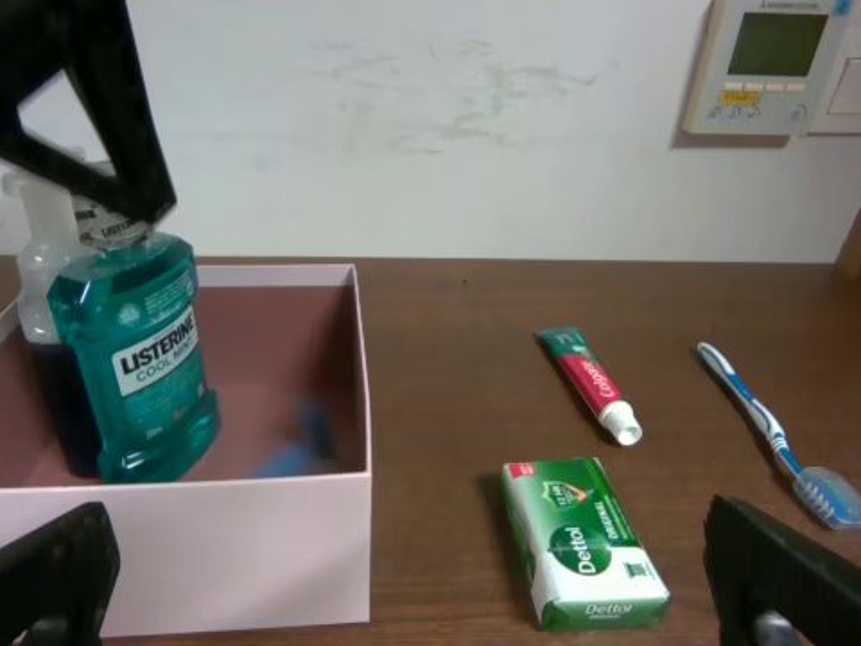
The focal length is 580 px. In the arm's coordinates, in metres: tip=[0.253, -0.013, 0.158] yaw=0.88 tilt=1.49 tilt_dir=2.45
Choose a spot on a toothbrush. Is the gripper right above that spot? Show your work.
Toothbrush: pixel (836, 503)
Spot straight below the gripper: below the image
Offset right in the image ≈ 0.249 m
Offset up in the image ≈ 0.166 m
Image right, in the arm's axes = (cos(yaw), sin(yaw)) = (cos(0.88), sin(0.88)) = (0.637, 0.771)
Image up, in the arm's axes = (-sin(yaw), cos(yaw)) = (-0.771, 0.637)
Move = offset right × image right + offset up × image up = 0.249 × (0.637, 0.771) + 0.166 × (-0.771, 0.637) = (0.031, 0.298) m
Target = tip + move = (0.253, -0.013) + (0.031, 0.298) = (0.284, 0.285) m
Length of the move = √(0.031² + 0.298²) = 0.300 m
Lined up (within 0.02 m)? 0.300 ≥ 0.02, so no
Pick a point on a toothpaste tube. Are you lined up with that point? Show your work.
Toothpaste tube: pixel (565, 343)
Spot straight below the gripper: below the image
Offset right in the image ≈ 0.139 m
Offset up in the image ≈ 0.328 m
Image right, in the arm's axes = (cos(yaw), sin(yaw)) = (cos(0.88), sin(0.88)) = (0.637, 0.771)
Image up, in the arm's axes = (-sin(yaw), cos(yaw)) = (-0.771, 0.637)
Move = offset right × image right + offset up × image up = 0.139 × (0.637, 0.771) + 0.328 × (-0.771, 0.637) = (-0.164, 0.316) m
Target = tip + move = (0.253, -0.013) + (-0.164, 0.316) = (0.089, 0.303) m
Length of the move = √((-0.164)² + 0.316²) = 0.356 m
Lined up (within 0.02 m)? 0.356 ≥ 0.02, so no
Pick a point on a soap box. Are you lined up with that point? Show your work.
Soap box: pixel (592, 576)
Spot straight below the gripper: below the image
Offset right in the image ≈ 0.091 m
Offset up in the image ≈ 0.103 m
Image right, in the arm's axes = (cos(yaw), sin(yaw)) = (cos(0.88), sin(0.88)) = (0.637, 0.771)
Image up, in the arm's axes = (-sin(yaw), cos(yaw)) = (-0.771, 0.637)
Move = offset right × image right + offset up × image up = 0.091 × (0.637, 0.771) + 0.103 × (-0.771, 0.637) = (-0.021, 0.136) m
Target = tip + move = (0.253, -0.013) + (-0.021, 0.136) = (0.232, 0.123) m
Length of the move = √((-0.021)² + 0.136²) = 0.138 m
Lined up (within 0.02 m)? 0.138 ≥ 0.02, so no
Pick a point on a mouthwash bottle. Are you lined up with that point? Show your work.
Mouthwash bottle: pixel (122, 293)
Spot straight below the gripper: below the image
Offset right in the image ≈ -0.123 m
Offset up in the image ≈ 0.169 m
Image right, in the arm's axes = (cos(yaw), sin(yaw)) = (cos(0.88), sin(0.88)) = (0.637, 0.771)
Image up, in the arm's axes = (-sin(yaw), cos(yaw)) = (-0.771, 0.637)
Move = offset right × image right + offset up × image up = -0.123 × (0.637, 0.771) + 0.169 × (-0.771, 0.637) = (-0.209, 0.013) m
Target = tip + move = (0.253, -0.013) + (-0.209, 0.013) = (0.044, 0.000) m
Length of the move = √((-0.209)² + 0.013²) = 0.209 m
Lined up (within 0.02 m)? 0.209 ≥ 0.02, so no
